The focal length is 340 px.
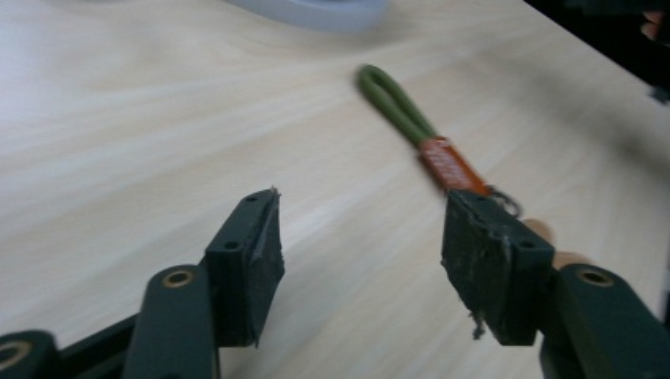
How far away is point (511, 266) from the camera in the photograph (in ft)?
0.225

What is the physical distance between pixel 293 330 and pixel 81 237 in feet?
0.242

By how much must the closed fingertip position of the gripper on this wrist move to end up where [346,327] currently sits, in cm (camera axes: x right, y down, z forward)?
(-0.5, 4.0, 0.5)

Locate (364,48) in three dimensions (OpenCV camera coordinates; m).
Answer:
(0.021, -0.101, 0.243)

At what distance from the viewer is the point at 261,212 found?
0.084m

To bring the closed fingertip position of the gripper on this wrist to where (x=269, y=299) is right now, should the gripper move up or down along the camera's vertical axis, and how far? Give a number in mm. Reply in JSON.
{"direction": "down", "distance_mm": 20}

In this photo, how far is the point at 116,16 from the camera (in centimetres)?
17.6

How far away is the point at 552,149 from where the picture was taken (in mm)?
245

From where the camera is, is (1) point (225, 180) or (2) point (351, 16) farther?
(2) point (351, 16)

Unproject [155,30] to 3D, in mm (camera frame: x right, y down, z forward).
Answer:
(-95, -84, 179)

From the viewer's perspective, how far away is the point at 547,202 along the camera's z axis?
0.203m

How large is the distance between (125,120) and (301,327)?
108 millimetres

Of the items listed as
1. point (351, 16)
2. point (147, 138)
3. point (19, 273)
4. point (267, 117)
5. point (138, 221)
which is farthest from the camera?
point (351, 16)

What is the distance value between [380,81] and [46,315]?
190mm

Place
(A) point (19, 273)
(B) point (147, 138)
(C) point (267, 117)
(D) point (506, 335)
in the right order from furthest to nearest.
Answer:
(C) point (267, 117) → (B) point (147, 138) → (A) point (19, 273) → (D) point (506, 335)

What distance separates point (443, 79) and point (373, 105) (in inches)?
3.20

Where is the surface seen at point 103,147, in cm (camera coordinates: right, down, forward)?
(-8.8, -1.6, 12.9)

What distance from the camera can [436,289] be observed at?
0.140m

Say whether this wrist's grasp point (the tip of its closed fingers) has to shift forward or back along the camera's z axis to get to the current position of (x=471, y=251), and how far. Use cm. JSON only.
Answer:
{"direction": "back", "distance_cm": 2.9}

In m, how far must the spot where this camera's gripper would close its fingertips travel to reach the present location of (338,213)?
0.035

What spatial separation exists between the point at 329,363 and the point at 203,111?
4.68 inches

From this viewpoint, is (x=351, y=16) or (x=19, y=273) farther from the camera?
(x=351, y=16)

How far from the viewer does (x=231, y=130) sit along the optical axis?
0.156 m

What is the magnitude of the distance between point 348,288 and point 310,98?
0.107 metres

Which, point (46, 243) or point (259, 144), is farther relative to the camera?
point (259, 144)

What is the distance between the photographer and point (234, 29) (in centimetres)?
20.4

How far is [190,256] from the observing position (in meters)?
0.116
